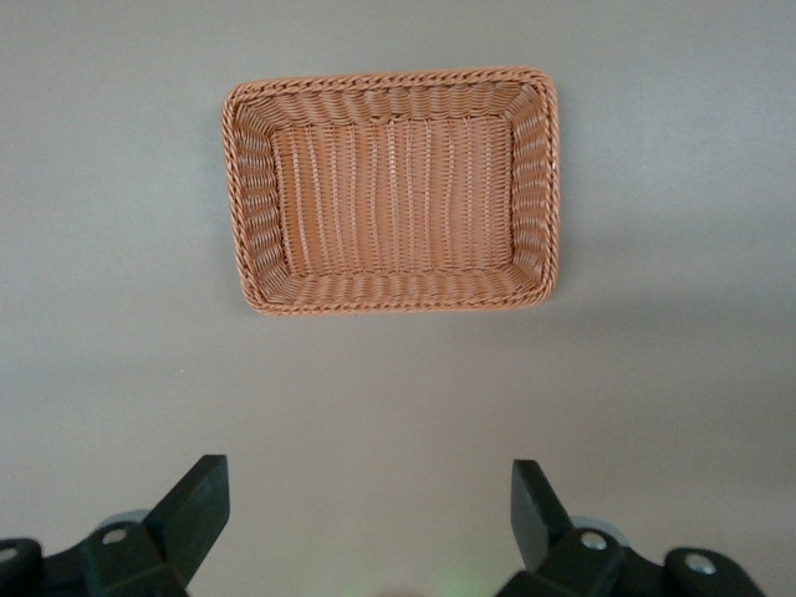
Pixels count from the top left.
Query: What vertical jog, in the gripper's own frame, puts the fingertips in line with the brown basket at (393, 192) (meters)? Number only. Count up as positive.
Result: 0.156
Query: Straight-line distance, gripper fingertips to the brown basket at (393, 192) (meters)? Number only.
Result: 0.435
